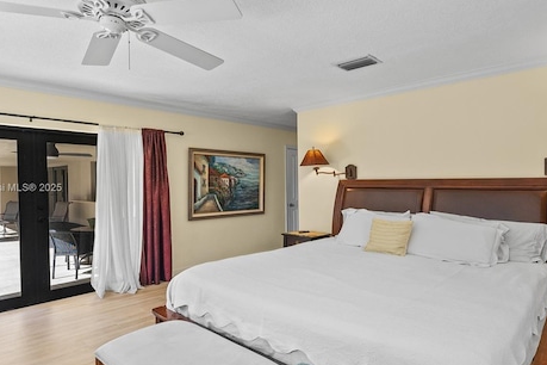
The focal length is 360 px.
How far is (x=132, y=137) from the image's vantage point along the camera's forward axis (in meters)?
4.64

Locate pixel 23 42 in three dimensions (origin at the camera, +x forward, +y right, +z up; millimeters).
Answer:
(2834, -1898, 1065)

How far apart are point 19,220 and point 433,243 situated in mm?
4205

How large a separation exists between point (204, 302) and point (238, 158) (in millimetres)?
3691

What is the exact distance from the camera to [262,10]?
91.0 inches

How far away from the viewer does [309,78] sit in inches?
148

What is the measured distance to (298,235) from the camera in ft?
15.2

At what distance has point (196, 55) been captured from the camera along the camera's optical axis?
7.54 ft

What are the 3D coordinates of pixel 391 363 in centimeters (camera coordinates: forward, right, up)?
(148, 50, -77)

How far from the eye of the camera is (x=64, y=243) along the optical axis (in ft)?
14.2

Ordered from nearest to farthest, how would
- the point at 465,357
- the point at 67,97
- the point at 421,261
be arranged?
the point at 465,357, the point at 421,261, the point at 67,97

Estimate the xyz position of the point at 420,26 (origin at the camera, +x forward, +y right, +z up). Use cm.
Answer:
(252, 105, 111)

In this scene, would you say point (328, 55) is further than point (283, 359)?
Yes

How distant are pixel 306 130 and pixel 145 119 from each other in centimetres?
219

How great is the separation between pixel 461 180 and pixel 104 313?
12.9 ft

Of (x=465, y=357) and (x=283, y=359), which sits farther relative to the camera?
(x=283, y=359)

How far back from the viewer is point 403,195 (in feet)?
12.8

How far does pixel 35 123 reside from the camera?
4.00 metres

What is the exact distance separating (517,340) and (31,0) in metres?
3.17

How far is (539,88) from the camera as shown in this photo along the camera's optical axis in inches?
123

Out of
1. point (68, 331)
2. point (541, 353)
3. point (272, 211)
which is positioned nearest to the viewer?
point (541, 353)

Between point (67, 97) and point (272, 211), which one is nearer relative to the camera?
point (67, 97)

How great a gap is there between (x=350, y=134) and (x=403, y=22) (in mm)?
2175
